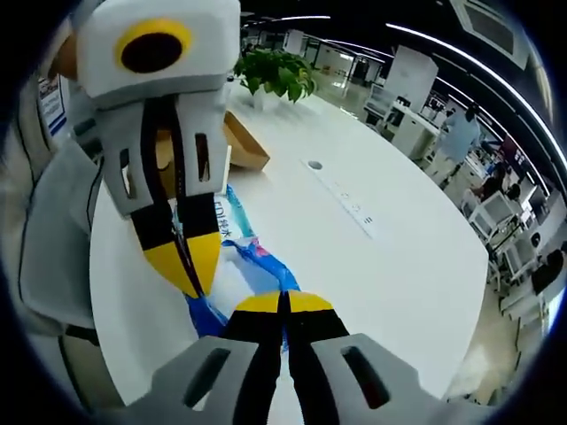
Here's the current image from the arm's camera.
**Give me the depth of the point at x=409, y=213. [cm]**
45.8cm

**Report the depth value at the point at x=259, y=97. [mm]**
696mm

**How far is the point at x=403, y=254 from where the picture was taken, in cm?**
35.6cm

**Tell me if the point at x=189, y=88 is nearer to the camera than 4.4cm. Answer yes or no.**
no

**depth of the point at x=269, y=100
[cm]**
71.3cm

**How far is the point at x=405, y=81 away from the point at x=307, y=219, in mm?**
5653mm

